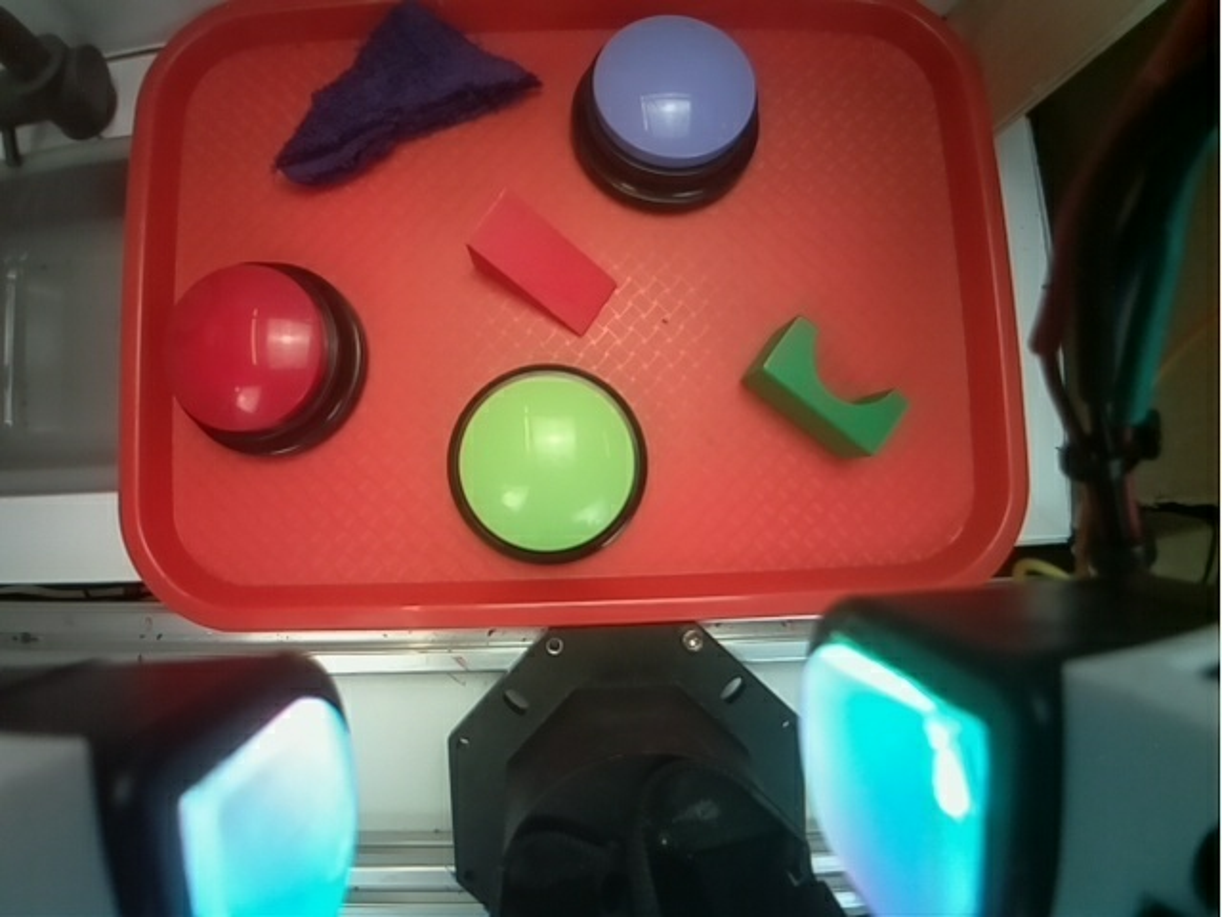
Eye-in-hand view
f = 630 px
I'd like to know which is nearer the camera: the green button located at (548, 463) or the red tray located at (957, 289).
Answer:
The green button
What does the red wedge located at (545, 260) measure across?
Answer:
32 mm
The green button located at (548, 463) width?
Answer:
80 mm
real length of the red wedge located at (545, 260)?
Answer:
63 mm
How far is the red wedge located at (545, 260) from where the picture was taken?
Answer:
274 mm
